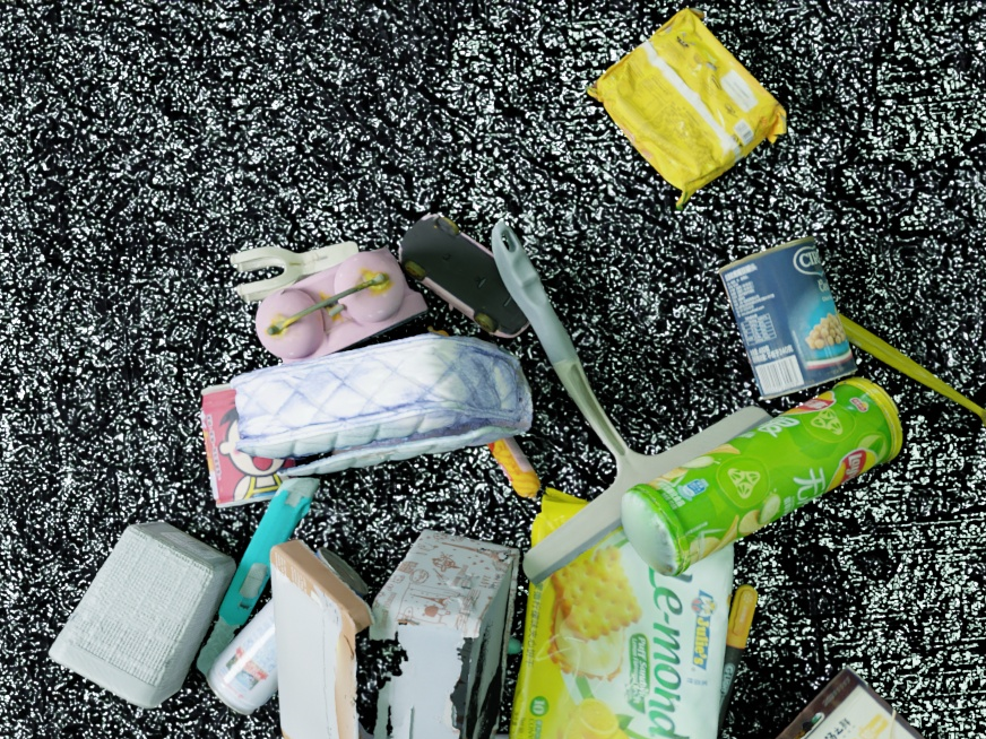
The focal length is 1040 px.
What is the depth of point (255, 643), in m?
0.793
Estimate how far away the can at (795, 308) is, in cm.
80.6
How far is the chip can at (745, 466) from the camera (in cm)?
77.5
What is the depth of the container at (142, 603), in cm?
80.6
